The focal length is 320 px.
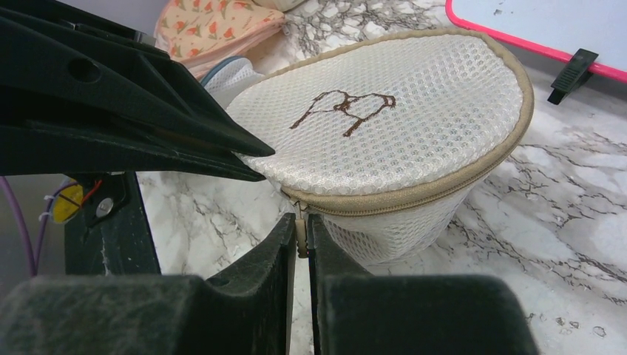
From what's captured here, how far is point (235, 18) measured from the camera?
19.02 inches

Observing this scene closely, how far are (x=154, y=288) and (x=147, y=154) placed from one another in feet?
0.375

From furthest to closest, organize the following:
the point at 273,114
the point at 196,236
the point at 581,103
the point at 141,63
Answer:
the point at 196,236
the point at 581,103
the point at 273,114
the point at 141,63

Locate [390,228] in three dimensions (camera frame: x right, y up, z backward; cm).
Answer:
(3.4, -2.2, -14.7)

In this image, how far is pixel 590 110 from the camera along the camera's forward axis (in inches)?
9.92

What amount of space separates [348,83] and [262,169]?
7.9cm

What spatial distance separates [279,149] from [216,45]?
15.46 inches

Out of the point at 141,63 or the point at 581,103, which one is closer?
the point at 141,63

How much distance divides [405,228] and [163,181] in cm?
36.2

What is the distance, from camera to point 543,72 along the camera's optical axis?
282 mm

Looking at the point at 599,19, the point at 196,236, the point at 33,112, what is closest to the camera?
the point at 33,112

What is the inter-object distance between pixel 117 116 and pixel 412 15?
362 mm

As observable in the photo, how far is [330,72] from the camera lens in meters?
0.203

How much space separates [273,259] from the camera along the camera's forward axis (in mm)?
90

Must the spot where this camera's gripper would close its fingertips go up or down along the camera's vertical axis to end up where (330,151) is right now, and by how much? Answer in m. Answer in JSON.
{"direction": "up", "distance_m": 0.031}

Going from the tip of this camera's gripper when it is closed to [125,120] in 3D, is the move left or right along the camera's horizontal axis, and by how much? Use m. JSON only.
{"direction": "left", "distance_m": 0.071}

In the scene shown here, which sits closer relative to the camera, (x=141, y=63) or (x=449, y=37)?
(x=141, y=63)

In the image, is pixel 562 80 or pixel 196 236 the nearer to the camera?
pixel 562 80

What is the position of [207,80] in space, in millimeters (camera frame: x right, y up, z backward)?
(-113, 104, -333)

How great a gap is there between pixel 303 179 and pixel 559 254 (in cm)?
19.5

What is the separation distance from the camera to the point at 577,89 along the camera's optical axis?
263mm

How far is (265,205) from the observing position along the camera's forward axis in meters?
0.333

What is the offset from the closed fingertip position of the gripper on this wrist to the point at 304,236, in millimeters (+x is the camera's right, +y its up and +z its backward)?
(2, -6, 14)

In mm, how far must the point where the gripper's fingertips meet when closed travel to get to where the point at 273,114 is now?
68

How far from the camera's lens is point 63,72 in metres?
0.110

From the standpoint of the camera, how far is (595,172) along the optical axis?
230mm

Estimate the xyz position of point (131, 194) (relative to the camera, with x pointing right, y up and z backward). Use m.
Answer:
(-0.250, -0.019, -0.430)
